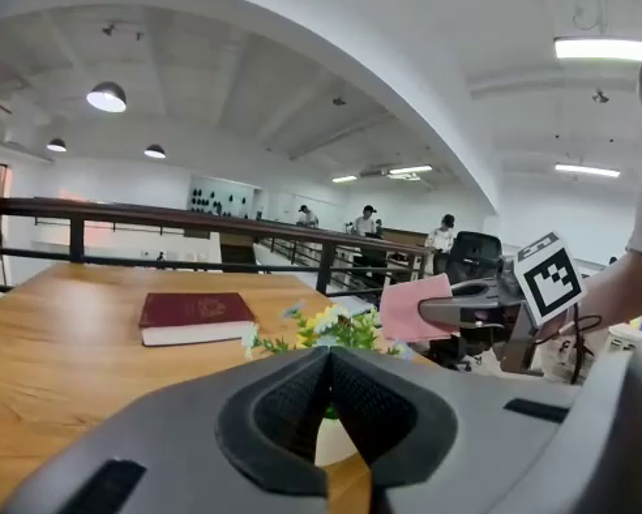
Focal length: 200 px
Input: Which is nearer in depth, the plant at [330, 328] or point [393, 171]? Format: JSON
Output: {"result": "plant at [330, 328]"}
